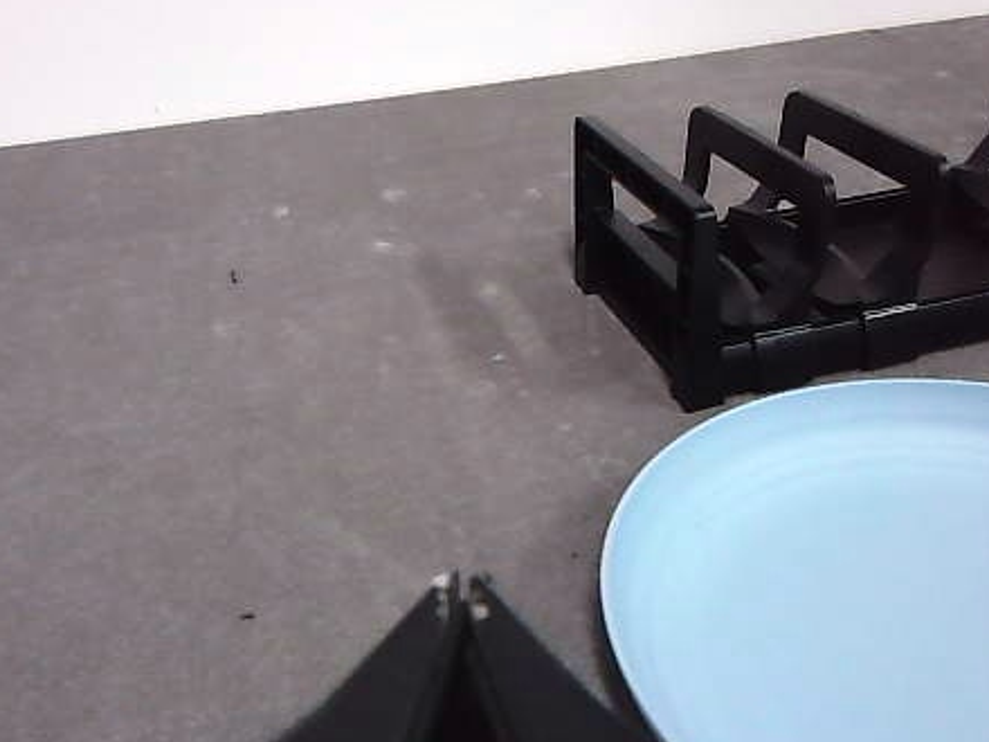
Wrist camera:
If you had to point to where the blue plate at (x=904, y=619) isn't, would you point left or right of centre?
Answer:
Left
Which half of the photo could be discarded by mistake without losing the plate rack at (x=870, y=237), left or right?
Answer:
Left
